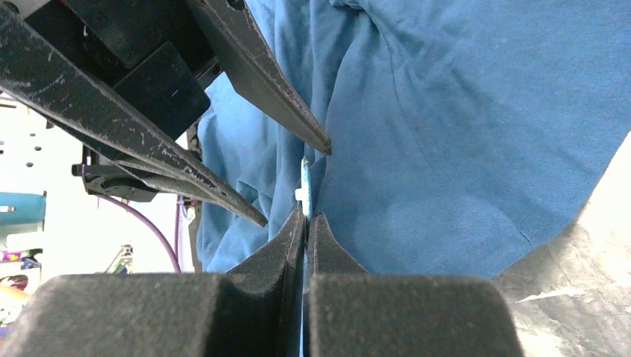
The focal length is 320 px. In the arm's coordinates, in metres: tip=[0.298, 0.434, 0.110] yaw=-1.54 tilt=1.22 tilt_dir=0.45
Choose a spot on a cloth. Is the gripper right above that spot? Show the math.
Cloth: at (463, 93)
Spot straight below the gripper: (411, 220)
Offset right in the image ≈ 0.037 m
Offset up in the image ≈ 0.074 m
Image right, in the arm's axes = (cos(yaw), sin(yaw)) = (cos(-1.54), sin(-1.54)) = (0.031, -1.000)
Image up, in the arm's axes = (-sin(yaw), cos(yaw)) = (1.000, 0.031)
Move = offset right · image right + offset up · image up = 0.037 · (0.031, -1.000) + 0.074 · (1.000, 0.031) = (0.075, -0.035) m
New position = tip + move = (0.298, 0.434) + (0.075, -0.035) = (0.373, 0.399) m
Length of the move = √(0.075² + (-0.035)²) = 0.083 m
Lined up (within 0.02 m)? 0.083 ≥ 0.02, so no
